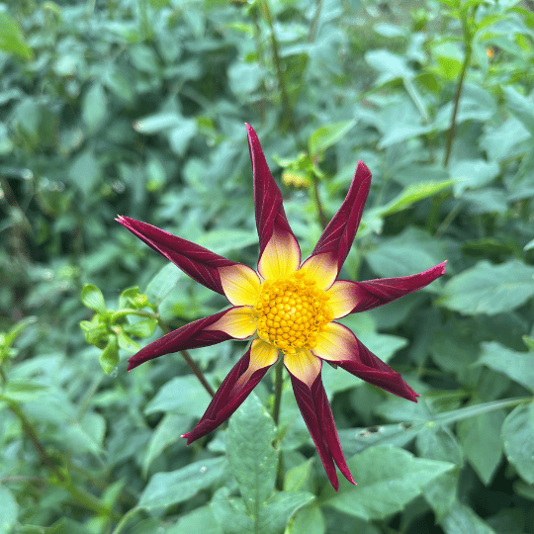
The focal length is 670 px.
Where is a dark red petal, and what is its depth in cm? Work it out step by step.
Position in the image: (266, 196)
Endpoints: (248, 124), (260, 257)
Apparent size = √((260 − 248)² + (257 − 124)²) = 134 px
True size ≈ 3.5 cm
Distance from the camera = focal length × true size ÷ apparent size = 670 × 3.5 ÷ 134 = 17.5 cm
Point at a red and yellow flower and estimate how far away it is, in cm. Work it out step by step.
Position in the image: (286, 309)
Endpoints: (247, 125), (351, 481)
Apparent size = √((351 − 247)² + (481 − 125)²) = 371 px
True size ≈ 9.8 cm
Distance from the camera = focal length × true size ÷ apparent size = 670 × 9.8 ÷ 371 = 17.7 cm
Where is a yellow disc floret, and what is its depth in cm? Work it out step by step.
Position in the image: (292, 311)
Endpoints: (283, 351), (301, 270)
Apparent size = √((301 − 283)² + (351 − 270)²) = 83 px
True size ≈ 2.3 cm
Distance from the camera = focal length × true size ÷ apparent size = 670 × 2.3 ÷ 83 = 18.6 cm
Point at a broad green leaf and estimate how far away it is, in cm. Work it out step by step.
Position in the image: (384, 483)
Endpoints: (325, 503), (453, 464)
Apparent size = √((453 − 325)² + (503 − 464)²) = 134 px
True size ≈ 4.0 cm
Distance from the camera = focal length × true size ÷ apparent size = 670 × 4.0 ÷ 134 = 20.0 cm
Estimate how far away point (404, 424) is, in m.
0.242
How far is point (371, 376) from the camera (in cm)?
16.5
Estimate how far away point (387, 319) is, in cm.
27.6
